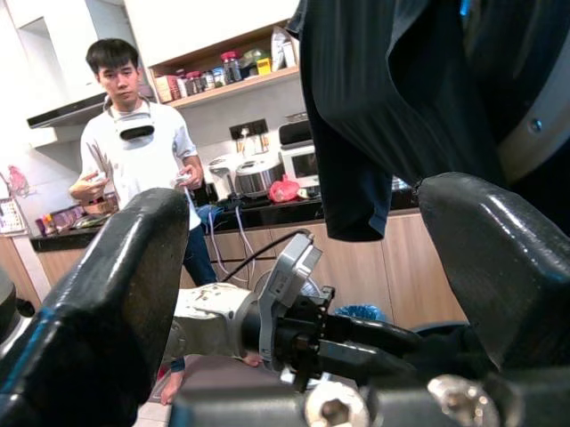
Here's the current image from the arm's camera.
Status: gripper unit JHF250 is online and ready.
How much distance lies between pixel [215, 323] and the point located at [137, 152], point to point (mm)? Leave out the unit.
1191
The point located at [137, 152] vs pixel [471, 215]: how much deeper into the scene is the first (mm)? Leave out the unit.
1261
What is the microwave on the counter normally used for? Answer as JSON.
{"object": "microwave", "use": "heating or cooking food"}
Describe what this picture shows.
A kitchen seen from between two dark gripper fingers, with a man standing near the counter, another robot arm in front of the cabinets and a dark cloth hanging at the upper right.
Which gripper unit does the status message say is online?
The gripper unit that is online is JHF250.
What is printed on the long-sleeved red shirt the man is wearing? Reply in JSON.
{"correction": "The man's shirt is not red or long-sleeved; it is a white short-sleeved shirt."}
